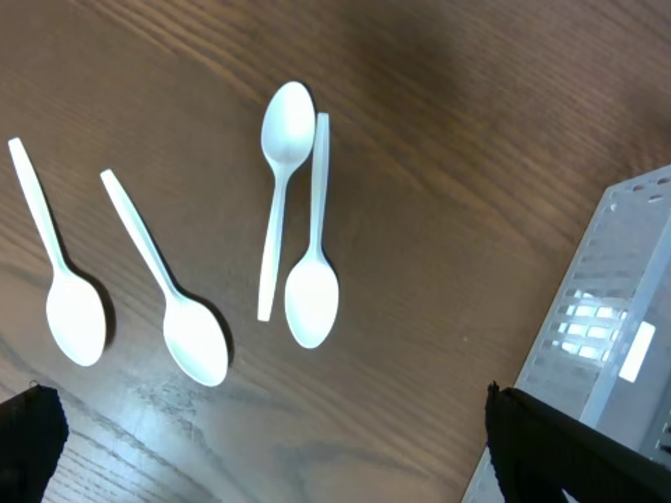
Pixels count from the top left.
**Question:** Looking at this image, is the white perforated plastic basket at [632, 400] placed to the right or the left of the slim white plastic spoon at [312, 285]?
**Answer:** Right

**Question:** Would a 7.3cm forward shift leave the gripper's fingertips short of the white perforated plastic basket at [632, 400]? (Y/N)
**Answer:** Y

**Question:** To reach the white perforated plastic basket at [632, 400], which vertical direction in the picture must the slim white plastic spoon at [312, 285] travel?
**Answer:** Down

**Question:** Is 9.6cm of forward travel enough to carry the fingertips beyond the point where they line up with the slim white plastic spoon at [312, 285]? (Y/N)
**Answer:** N

